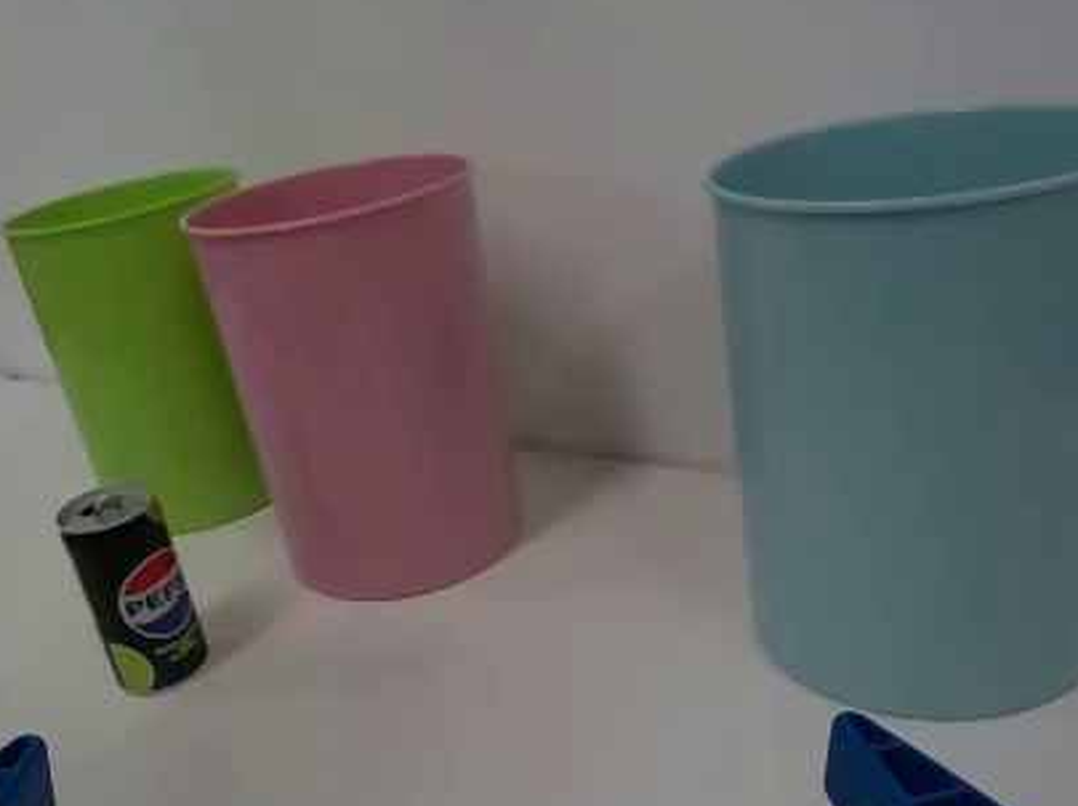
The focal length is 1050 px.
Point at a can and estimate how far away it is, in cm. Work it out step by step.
Position in the image: (139, 602)
Opposite edges: (99, 487), (168, 688)
Apparent size = √((168 − 99)² + (688 − 487)²) = 213 px
Physical size ≈ 11.3 cm
Depth = focal length × physical size ÷ apparent size = 1050 × 11.3 ÷ 213 = 55.7 cm
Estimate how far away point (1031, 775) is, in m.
0.396
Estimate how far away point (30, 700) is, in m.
0.571
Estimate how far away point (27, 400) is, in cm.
107.1
